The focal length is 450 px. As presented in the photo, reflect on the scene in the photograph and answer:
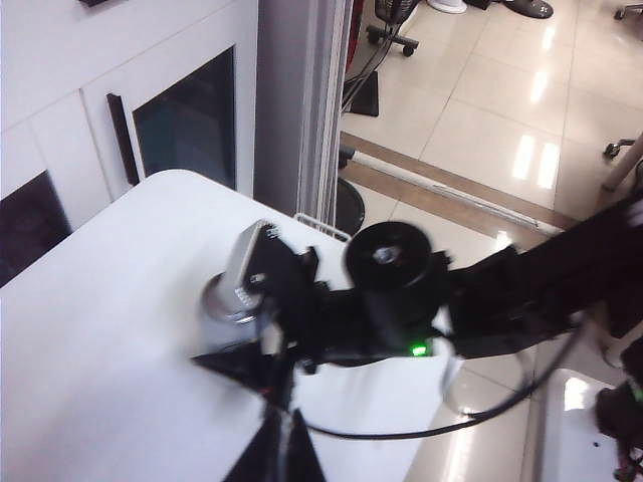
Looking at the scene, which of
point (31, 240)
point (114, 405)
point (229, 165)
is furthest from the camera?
point (229, 165)

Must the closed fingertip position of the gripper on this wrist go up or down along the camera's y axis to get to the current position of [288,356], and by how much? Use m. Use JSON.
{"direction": "down", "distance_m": 0.054}

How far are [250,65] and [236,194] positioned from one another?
1.190 feet

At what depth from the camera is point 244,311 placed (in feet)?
1.200

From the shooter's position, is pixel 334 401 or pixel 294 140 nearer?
pixel 334 401

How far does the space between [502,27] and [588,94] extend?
2.522ft

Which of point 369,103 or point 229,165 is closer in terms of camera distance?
point 229,165

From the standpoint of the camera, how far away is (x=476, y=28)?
287.8cm

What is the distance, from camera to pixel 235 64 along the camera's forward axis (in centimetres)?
81.0

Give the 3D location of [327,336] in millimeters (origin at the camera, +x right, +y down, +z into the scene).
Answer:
(-2, 74, 356)

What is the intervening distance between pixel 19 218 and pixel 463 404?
1.175 m

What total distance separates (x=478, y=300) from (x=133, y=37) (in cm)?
51.7

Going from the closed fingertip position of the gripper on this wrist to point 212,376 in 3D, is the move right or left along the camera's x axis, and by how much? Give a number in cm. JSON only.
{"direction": "left", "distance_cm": 10.6}

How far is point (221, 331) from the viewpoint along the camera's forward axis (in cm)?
37.8

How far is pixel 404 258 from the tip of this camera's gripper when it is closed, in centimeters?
20.6

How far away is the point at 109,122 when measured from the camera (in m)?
0.589

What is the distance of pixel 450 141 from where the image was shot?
2065 mm

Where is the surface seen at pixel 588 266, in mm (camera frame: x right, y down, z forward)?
(166, 16, 295)

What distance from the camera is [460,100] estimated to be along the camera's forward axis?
7.538 ft

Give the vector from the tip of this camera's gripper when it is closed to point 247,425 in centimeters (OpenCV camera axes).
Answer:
(-6.7, 13.1, 32.8)

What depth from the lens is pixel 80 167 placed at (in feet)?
1.896

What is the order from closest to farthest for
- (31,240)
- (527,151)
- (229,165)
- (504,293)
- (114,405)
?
(504,293) < (114,405) < (31,240) < (229,165) < (527,151)

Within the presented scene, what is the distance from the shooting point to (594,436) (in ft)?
1.623

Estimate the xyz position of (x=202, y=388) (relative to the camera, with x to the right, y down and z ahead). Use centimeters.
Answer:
(-12.2, 14.0, 43.8)

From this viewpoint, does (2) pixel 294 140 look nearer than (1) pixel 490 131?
Yes

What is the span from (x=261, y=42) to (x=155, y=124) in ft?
0.990

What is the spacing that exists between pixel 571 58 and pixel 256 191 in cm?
250.7
